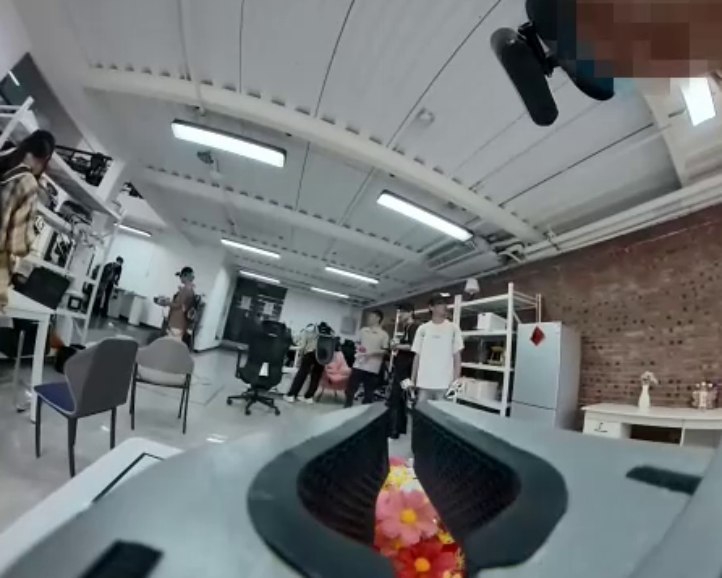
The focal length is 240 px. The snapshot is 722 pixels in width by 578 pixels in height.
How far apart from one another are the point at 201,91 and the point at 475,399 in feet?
14.580

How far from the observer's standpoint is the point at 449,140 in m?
1.956

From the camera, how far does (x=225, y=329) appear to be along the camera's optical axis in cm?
557.2

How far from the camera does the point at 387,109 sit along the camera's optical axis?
180.3cm

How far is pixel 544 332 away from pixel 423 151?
7.358 ft

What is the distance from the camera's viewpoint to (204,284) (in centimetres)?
528.2

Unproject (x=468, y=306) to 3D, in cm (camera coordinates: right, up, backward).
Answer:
(159.5, -27.3, -340.8)

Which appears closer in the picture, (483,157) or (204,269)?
(483,157)

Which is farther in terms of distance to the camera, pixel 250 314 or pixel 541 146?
pixel 250 314

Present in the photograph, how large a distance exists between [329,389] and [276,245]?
134.84 inches

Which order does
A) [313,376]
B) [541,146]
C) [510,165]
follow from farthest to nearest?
[313,376]
[510,165]
[541,146]

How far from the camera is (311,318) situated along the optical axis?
5541 mm

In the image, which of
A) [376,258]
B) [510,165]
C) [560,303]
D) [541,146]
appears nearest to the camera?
[541,146]

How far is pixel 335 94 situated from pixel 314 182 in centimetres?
140.9

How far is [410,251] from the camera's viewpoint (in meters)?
4.492

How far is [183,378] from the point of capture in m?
1.937

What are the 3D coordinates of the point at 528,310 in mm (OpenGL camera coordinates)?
(2291, -304, -2889)

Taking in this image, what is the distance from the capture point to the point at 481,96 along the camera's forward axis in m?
1.438

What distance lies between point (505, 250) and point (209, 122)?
4091 mm

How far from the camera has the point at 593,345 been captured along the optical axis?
1962 mm

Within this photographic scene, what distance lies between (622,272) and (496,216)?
5.320ft

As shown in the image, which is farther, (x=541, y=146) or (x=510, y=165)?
(x=510, y=165)

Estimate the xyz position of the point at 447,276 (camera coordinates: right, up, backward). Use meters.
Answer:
(1.748, 0.262, -4.737)
